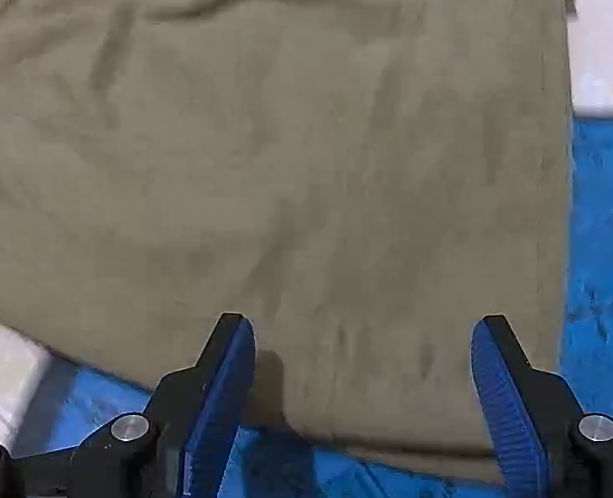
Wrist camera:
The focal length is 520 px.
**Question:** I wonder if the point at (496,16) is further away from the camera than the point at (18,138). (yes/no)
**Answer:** Yes

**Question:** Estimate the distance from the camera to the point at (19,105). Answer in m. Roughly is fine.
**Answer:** In camera coordinates, the point at (19,105) has a depth of 0.20 meters.

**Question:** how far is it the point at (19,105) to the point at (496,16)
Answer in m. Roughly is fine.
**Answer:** The point at (19,105) and the point at (496,16) are 0.23 meters apart.

